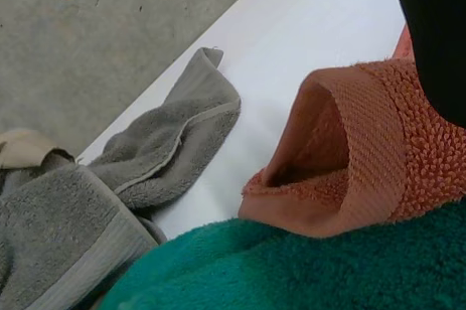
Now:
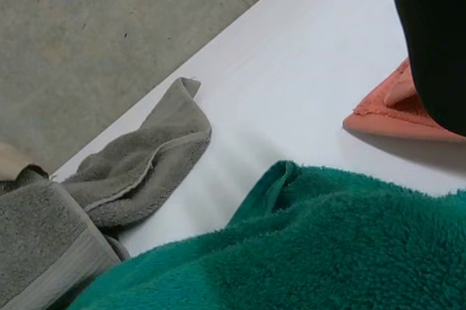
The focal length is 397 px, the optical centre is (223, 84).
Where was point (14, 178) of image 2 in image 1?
[39, 164]
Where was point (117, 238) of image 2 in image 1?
[150, 218]
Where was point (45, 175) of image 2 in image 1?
[71, 158]
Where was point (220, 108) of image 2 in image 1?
[248, 76]
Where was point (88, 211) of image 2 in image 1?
[118, 194]
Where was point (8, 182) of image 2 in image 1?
[33, 168]
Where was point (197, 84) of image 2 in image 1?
[220, 53]
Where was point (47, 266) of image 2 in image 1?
[82, 253]
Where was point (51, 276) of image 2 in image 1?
[87, 263]
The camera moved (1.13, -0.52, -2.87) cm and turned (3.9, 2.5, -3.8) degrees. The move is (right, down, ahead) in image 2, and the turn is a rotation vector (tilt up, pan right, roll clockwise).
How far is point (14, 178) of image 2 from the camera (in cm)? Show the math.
Same point in image 1: (39, 164)
Lens distortion: small
With the camera's turn undone = (39, 164) rotated by (-3.9, -2.5, 3.8) degrees = (8, 181)
Parallax in x = 8 − 14 = -6 px, too small to triangulate
Depth by eye ≈ 37.2 cm
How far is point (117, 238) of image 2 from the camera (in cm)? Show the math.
Same point in image 1: (150, 218)
Lens distortion: small
With the camera's turn undone = (150, 218) rotated by (-3.9, -2.5, 3.8) degrees = (120, 244)
Parallax in y = 244 − 238 = 6 px, too small to triangulate
Depth by eye ≈ 38.5 cm
